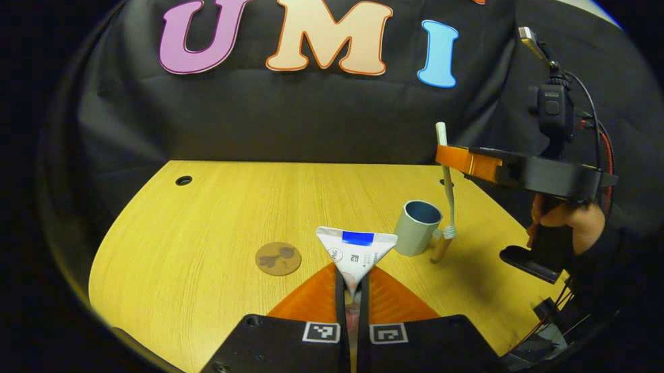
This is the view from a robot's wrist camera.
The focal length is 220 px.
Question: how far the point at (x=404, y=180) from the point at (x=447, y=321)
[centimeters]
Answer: 65.6 cm

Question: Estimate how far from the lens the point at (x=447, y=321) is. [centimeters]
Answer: 6.2 cm

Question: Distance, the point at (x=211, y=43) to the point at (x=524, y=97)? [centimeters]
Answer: 109.5 cm

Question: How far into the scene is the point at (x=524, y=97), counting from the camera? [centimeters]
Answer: 50.8 cm

